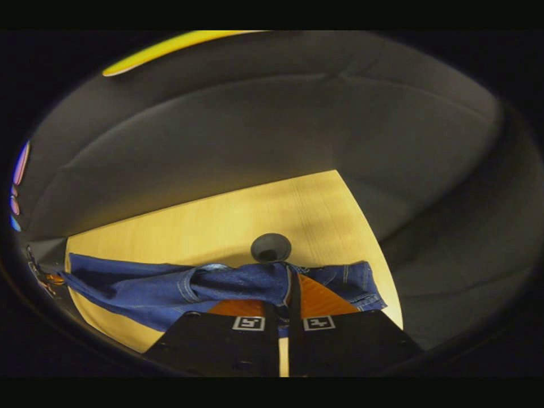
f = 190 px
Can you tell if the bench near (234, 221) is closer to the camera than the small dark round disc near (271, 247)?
no

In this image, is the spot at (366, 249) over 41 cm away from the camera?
no

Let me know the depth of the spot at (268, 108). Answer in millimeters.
157 mm

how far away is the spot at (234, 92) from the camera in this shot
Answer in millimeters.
131 mm

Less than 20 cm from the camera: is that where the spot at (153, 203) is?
no

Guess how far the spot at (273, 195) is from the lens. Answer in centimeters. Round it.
27 cm

